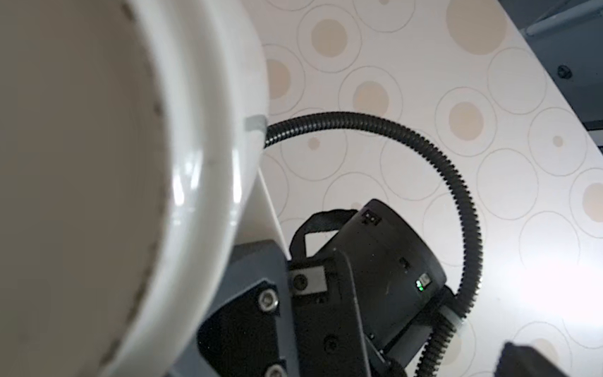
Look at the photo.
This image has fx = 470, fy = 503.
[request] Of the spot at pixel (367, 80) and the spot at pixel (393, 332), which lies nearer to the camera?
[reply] Looks like the spot at pixel (393, 332).
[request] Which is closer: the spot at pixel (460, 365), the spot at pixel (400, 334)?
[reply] The spot at pixel (400, 334).
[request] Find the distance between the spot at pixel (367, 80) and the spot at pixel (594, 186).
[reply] I get 40.9 centimeters.
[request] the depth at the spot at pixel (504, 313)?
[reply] That's 79.6 centimeters.
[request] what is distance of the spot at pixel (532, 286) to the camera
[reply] Looks like 80.6 centimeters.
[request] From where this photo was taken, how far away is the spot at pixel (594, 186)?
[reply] 82.7 centimeters.
